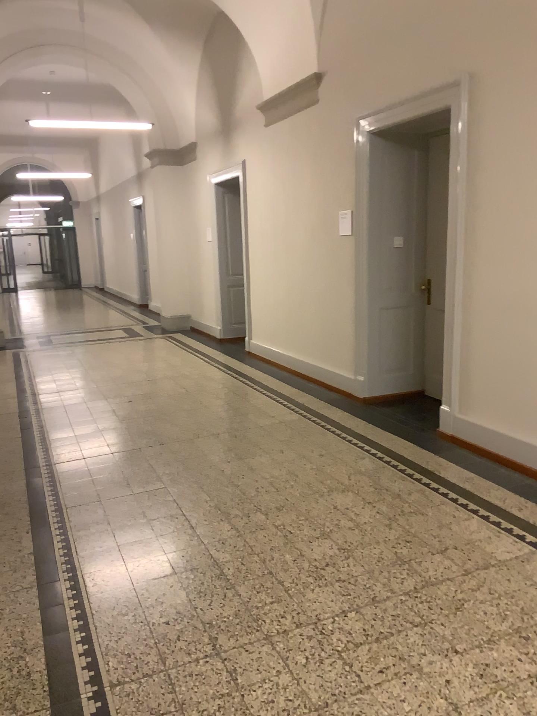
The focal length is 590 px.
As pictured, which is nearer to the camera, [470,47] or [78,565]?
[78,565]

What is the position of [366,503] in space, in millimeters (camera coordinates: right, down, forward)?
(568, 879, 3398)

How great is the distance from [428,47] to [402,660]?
3872 mm

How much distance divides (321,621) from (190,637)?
52cm

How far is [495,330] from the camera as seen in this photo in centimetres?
389

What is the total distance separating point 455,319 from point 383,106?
1.76 meters

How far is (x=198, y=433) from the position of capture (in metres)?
4.67

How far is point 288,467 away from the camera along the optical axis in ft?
13.0

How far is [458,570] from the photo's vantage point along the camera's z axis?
269 centimetres

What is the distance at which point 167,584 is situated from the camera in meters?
2.65

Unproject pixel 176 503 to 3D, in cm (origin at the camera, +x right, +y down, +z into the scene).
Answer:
(-53, 90, 346)

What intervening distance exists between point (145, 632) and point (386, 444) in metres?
2.41

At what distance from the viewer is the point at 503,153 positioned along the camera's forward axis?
3658 millimetres

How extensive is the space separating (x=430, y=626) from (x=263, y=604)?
68 cm

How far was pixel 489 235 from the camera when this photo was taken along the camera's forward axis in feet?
12.6

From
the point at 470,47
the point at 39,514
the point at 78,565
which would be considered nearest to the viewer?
the point at 78,565

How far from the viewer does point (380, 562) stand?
2.78m

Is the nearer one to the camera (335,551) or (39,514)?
(335,551)

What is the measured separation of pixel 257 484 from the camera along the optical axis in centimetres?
370

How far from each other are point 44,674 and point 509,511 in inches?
93.7

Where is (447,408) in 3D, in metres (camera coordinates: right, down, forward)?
(1.33, 0.43, 4.38)

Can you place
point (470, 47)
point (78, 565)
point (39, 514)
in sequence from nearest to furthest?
1. point (78, 565)
2. point (39, 514)
3. point (470, 47)
